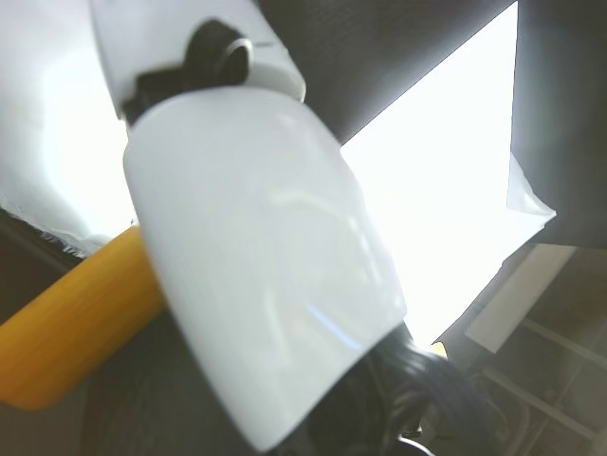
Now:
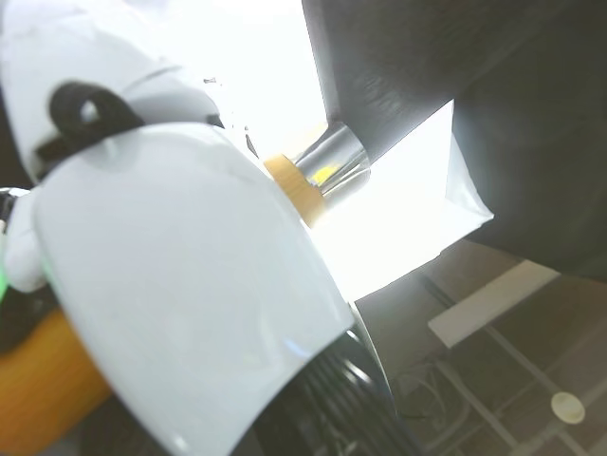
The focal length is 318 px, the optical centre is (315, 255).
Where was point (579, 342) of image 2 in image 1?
out of view
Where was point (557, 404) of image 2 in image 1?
out of view
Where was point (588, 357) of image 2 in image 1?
out of view
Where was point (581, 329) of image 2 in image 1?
out of view
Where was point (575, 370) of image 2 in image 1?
out of view
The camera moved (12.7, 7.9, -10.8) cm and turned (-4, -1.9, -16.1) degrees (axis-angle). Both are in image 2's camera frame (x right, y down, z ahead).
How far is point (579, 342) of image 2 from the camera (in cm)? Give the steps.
Match in image 1: out of view, so can't triangulate
Estimated depth ≈ 194.5 cm
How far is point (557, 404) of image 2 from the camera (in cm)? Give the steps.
Match in image 1: out of view, so can't triangulate
Estimated depth ≈ 178.4 cm
